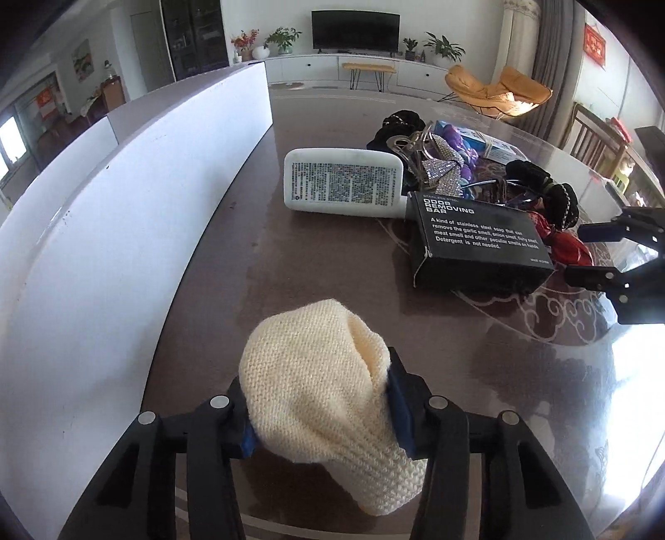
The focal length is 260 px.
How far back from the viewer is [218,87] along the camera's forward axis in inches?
5.63

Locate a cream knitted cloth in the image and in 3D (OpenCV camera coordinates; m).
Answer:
[320,395], at (-0.001, 0.037, 0.083)

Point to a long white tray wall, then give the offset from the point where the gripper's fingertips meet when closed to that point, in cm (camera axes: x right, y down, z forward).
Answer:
(125,200), offset (-9.9, -7.9, -3.7)

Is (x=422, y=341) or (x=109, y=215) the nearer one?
(x=109, y=215)

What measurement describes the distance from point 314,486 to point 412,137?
0.255 metres

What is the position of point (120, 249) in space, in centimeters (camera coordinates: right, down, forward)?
(-10.2, -2.0, 9.8)

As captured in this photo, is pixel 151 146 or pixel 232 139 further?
pixel 232 139

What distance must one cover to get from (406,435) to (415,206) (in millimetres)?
134

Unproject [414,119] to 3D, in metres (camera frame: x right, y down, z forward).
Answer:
(0.101, -0.189, 0.226)

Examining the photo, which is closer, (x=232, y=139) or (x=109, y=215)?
(x=109, y=215)

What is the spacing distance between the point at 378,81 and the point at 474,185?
267.5 cm

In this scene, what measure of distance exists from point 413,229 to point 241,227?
0.130 metres

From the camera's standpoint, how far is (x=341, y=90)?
40.8 cm

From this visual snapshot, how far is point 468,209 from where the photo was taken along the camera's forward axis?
0.150m

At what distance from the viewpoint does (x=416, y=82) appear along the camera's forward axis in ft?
6.082

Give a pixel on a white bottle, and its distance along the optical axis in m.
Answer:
(343,187), 0.175 m

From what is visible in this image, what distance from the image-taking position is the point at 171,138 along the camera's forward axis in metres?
0.116

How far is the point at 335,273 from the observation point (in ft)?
0.540

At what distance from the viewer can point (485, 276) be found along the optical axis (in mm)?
139

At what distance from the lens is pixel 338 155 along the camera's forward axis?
0.162 m
